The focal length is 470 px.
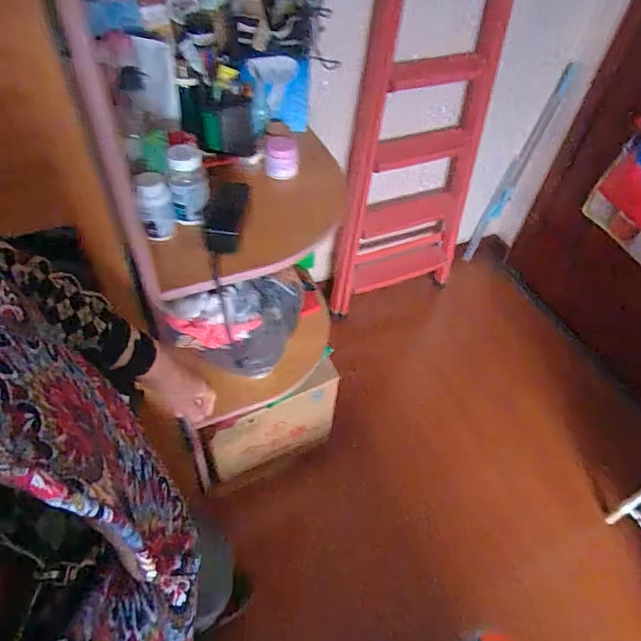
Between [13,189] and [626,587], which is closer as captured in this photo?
[13,189]

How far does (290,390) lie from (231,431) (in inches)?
6.33

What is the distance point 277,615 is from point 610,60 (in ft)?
6.91

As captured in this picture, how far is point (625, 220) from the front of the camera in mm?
1375

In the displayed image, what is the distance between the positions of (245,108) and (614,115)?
4.239 ft

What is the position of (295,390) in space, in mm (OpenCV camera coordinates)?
(-58, 157, 1110)

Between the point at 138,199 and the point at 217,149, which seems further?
the point at 217,149

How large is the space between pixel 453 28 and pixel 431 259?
78.6 cm

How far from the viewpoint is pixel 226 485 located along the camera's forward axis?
4.501ft

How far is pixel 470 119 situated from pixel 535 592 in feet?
4.80

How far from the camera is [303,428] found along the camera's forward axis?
1.28 metres

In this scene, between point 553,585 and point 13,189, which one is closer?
point 13,189

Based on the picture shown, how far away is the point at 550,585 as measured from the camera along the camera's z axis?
1.52 meters

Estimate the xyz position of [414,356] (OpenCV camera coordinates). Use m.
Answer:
(0.422, 0.152, 2.154)

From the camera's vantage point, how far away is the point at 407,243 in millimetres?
1770

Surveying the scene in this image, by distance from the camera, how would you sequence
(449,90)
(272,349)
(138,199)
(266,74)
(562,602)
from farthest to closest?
(562,602), (449,90), (272,349), (266,74), (138,199)

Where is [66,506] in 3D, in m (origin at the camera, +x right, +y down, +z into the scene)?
(-0.087, 0.063, 0.166)

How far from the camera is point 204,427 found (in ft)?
3.38

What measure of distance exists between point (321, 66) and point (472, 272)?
1.32 meters

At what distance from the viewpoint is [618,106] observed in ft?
4.84

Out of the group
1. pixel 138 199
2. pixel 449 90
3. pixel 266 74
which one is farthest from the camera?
pixel 449 90

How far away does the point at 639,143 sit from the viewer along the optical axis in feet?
4.16

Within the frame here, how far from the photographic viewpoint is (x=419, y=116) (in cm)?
141.1
